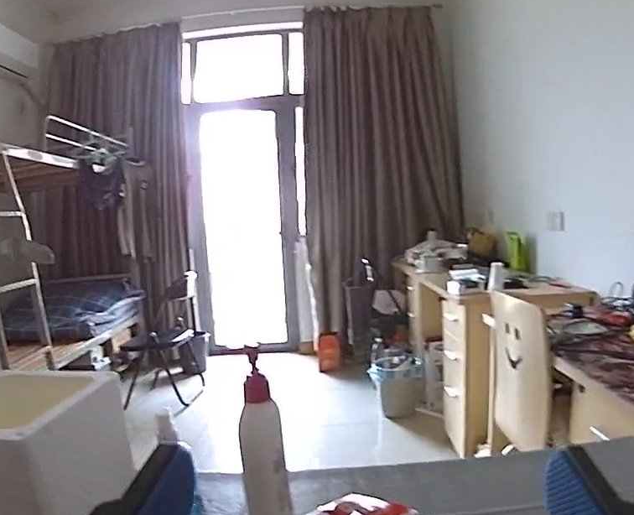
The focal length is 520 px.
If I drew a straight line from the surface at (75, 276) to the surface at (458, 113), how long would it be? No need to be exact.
I get 3.2 m.
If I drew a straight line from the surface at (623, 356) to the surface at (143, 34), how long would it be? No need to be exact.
I get 4.1 m.
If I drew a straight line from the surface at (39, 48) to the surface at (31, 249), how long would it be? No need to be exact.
I get 2.5 m.
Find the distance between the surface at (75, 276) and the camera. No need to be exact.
I'd say 3.8 m.
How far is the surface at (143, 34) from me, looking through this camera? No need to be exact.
Depth: 3.8 m.
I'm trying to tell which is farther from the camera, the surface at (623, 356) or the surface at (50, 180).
The surface at (50, 180) is further.
